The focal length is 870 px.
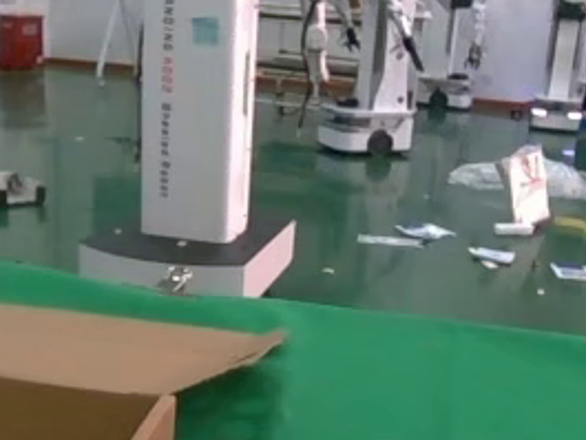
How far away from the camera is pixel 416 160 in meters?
5.589

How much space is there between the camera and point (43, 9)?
7.301 meters

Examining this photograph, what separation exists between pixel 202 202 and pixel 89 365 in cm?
209.1

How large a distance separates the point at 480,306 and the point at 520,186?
1328 mm

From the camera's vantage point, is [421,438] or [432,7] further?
[432,7]

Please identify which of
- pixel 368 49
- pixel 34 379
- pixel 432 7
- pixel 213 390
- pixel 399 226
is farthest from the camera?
pixel 432 7

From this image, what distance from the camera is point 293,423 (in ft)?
1.865

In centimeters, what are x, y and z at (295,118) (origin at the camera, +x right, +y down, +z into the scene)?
(2.2, -70.9, 630.3)

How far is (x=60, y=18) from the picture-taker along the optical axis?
7.293 metres

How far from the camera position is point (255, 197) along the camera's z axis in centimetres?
438.8

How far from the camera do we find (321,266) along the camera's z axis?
341.4cm

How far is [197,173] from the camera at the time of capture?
8.621 ft

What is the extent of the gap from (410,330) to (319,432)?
21.6cm

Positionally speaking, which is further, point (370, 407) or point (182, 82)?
point (182, 82)

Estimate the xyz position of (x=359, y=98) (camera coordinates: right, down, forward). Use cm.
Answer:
(42.6, -76.0, 561.9)

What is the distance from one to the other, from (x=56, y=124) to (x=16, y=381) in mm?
5447

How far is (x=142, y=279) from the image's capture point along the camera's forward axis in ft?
8.006

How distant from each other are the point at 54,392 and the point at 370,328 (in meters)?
0.329

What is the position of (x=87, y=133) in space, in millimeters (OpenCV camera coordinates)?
(-1283, -527, 5601)

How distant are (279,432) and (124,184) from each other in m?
4.006

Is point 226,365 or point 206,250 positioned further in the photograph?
point 206,250

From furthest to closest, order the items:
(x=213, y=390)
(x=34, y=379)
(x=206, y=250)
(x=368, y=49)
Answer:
(x=368, y=49), (x=206, y=250), (x=213, y=390), (x=34, y=379)

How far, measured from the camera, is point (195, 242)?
264.3 centimetres
